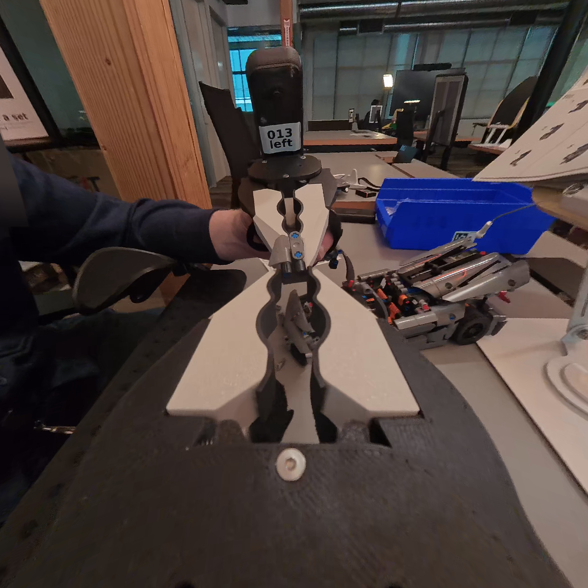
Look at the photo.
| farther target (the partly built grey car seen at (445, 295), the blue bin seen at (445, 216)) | the blue bin |
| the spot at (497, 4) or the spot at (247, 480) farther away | the spot at (497, 4) |
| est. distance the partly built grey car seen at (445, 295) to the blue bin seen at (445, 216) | 0.268 metres |
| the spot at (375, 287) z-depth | 0.371 metres |
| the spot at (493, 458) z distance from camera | 0.054 metres |
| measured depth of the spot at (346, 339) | 0.085 metres |
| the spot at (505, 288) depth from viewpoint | 0.273 metres |
